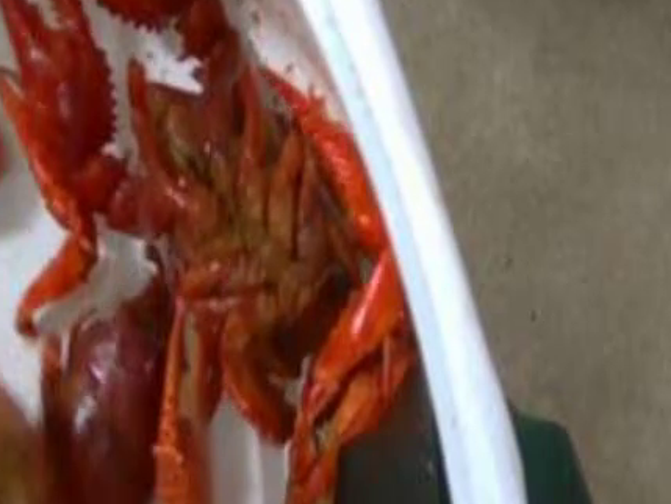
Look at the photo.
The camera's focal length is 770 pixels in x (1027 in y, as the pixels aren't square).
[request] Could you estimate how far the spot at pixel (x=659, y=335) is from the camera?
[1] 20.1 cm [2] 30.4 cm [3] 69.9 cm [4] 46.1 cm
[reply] 3
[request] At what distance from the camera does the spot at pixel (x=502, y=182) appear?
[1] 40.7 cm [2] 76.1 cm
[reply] 2
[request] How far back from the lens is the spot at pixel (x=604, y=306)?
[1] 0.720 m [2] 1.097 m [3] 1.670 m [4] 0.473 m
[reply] 1
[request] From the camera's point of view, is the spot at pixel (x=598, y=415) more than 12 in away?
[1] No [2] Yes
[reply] 2
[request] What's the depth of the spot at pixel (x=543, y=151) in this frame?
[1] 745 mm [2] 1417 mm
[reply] 1
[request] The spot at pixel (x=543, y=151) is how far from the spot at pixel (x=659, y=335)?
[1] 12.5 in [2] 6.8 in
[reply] 2
